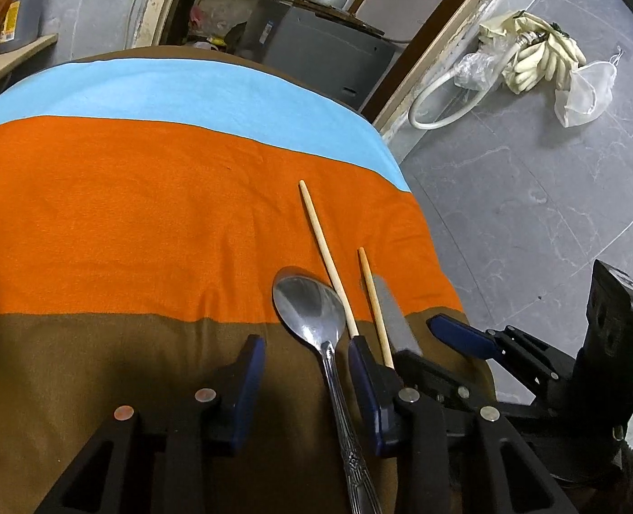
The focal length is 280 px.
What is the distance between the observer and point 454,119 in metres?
0.652

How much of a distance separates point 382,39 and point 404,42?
0.329ft

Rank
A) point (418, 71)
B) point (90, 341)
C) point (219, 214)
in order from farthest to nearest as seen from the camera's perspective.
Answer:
point (418, 71) > point (219, 214) > point (90, 341)

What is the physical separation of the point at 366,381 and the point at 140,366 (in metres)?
0.088

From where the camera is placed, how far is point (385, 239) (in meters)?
0.226

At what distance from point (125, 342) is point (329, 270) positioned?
4.67 inches

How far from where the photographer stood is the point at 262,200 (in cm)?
17.7

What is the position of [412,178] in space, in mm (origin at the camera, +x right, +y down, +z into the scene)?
(312, -258, 849)

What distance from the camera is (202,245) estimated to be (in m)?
0.137

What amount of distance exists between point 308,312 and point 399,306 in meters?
0.081

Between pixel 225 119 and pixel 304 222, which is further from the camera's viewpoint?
pixel 225 119

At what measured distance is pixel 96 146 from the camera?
13.0 cm

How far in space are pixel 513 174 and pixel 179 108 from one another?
2.321ft

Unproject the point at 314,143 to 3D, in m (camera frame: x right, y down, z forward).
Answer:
(-0.002, -0.110, 0.254)

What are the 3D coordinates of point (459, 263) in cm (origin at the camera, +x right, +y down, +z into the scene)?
(39.0, 1.2, 68.9)

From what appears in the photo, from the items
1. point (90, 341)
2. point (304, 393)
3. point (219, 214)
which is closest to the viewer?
point (90, 341)

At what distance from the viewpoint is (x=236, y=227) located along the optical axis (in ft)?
0.508

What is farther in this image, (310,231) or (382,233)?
(382,233)

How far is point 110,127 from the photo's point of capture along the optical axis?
14.3 centimetres

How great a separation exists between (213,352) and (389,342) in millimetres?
103

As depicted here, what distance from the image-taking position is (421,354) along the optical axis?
0.539 ft

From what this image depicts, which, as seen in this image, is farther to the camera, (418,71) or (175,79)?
(418,71)

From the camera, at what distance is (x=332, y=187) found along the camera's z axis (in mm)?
225
